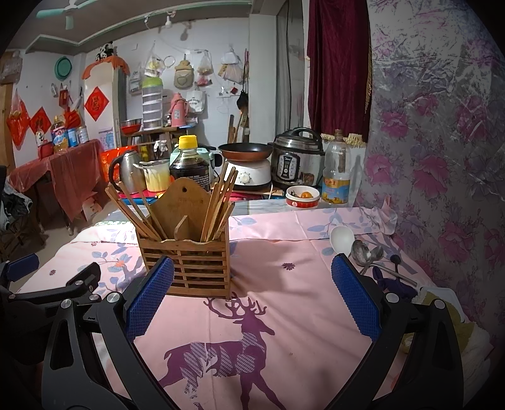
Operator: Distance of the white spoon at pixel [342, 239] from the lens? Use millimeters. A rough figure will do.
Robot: 437
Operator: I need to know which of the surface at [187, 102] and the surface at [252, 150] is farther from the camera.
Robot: surface at [187, 102]
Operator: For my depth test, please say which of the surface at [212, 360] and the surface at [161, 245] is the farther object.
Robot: surface at [161, 245]
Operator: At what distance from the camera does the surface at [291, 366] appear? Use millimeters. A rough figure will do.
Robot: 176
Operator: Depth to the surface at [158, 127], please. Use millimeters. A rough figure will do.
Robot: 1821
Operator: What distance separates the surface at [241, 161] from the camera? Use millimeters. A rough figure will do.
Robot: 824
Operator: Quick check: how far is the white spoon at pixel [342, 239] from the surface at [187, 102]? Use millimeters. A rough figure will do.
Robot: 2022
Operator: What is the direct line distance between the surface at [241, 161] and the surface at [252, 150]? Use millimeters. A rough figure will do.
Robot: 175
